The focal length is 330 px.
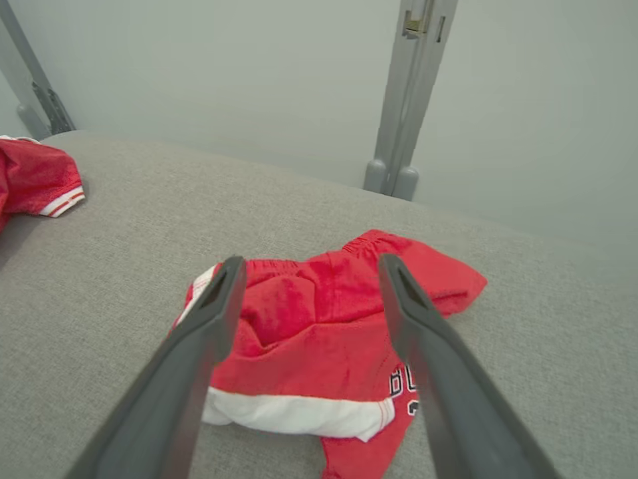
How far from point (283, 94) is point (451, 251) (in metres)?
0.485

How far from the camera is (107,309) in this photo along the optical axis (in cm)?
28.2

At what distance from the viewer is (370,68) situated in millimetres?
571

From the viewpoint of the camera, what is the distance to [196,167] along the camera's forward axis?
445 millimetres

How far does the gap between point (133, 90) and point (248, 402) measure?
0.897 m

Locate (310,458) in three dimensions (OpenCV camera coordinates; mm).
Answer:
(-5, 146, 218)

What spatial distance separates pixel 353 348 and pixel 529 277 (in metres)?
0.228

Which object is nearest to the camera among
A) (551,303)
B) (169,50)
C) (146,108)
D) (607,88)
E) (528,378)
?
(528,378)

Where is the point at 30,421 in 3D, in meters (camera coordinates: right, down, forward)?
(-0.213, 0.135, 0.223)

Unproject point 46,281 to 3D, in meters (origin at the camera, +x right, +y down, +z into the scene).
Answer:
(-0.265, 0.041, 0.299)

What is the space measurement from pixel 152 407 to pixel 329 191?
379 millimetres

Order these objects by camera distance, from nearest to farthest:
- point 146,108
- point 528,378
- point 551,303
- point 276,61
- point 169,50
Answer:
1. point 528,378
2. point 551,303
3. point 276,61
4. point 169,50
5. point 146,108

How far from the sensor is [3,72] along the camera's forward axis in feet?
2.446

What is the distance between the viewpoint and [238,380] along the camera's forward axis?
15.5 cm

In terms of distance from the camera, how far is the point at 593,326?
302mm

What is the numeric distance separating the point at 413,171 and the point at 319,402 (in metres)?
0.571

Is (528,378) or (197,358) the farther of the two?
(528,378)

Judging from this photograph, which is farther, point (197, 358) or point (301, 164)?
point (301, 164)

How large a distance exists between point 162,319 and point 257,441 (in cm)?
12.8

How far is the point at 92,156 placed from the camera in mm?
452

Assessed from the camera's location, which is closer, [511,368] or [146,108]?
[511,368]

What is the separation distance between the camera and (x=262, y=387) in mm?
169

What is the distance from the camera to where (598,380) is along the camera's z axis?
26.7 cm
